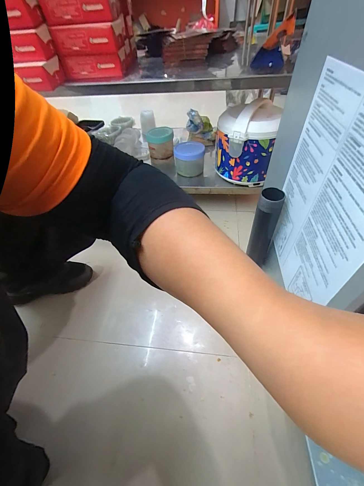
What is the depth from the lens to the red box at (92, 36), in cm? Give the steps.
Edges: (54, 45), (126, 33)
True size parallel to the image plane ~ 20.3 cm
Apparent size = sqrt((126 - 54)**2 + (45 - 33)**2) = 73 px
Focal length ~ 220 px
Depth = focal length * true size / apparent size = 220 * 20.3 / 73 = 61.2 cm
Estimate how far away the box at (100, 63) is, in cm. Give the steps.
Edges: (64, 72), (132, 61)
True size parallel to the image plane ~ 21.0 cm
Apparent size = sqrt((132 - 64)**2 + (72 - 61)**2) = 69 px
Depth = focal length * true size / apparent size = 220 * 21.0 / 69 = 67.0 cm
